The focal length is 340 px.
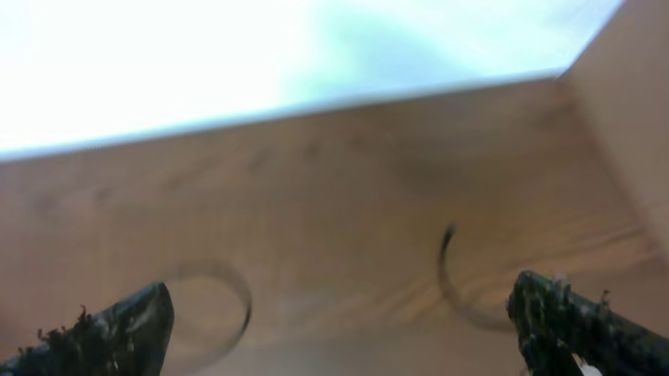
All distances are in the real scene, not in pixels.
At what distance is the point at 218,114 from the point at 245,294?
0.293 metres

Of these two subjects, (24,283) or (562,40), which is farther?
(562,40)

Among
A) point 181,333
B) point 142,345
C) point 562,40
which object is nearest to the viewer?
point 142,345

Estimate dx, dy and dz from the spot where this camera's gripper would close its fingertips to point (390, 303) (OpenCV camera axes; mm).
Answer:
(78, 119, 351)

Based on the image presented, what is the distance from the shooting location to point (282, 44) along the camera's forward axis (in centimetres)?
45.2

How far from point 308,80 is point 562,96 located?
0.427m

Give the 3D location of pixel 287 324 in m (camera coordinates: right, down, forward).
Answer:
(-0.056, 0.179, 0.439)

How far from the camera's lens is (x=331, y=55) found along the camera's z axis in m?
0.485

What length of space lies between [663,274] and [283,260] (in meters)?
0.511

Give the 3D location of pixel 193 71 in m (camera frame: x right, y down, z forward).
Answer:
(-0.190, -0.160, 0.468)

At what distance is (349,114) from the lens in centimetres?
56.2

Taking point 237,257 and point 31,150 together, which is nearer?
point 237,257

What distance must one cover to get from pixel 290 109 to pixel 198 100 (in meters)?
0.144

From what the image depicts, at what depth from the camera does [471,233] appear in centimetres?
48.0

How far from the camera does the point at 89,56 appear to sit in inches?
16.55

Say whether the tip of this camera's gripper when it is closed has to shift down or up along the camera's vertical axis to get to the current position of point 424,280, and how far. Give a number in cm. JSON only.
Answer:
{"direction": "down", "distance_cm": 9.2}

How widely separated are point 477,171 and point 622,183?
215 millimetres

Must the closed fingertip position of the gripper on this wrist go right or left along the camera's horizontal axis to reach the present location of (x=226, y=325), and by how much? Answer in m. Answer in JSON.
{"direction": "left", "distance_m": 0.136}

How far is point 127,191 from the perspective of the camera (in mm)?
516

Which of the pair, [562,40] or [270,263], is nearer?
[270,263]

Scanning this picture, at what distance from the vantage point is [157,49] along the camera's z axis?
0.427m

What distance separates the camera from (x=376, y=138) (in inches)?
21.39

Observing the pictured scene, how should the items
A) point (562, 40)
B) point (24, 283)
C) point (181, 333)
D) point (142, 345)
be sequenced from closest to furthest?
point (142, 345), point (181, 333), point (24, 283), point (562, 40)

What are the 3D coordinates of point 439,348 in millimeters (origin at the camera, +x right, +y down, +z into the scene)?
(136, 203, 423)

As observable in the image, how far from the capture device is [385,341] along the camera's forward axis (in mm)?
428

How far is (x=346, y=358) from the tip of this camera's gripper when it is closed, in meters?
0.373

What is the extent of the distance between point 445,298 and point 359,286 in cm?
11.5
